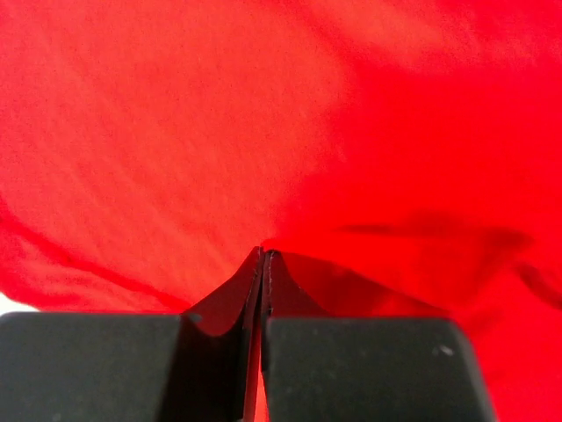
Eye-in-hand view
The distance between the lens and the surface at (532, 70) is 12.8 cm.
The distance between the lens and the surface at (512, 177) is 14.2 cm.
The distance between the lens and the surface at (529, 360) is 15.9 cm.
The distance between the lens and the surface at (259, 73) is 17.8 cm.
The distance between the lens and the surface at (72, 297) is 32.8 cm.
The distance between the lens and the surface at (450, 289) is 16.3 cm.
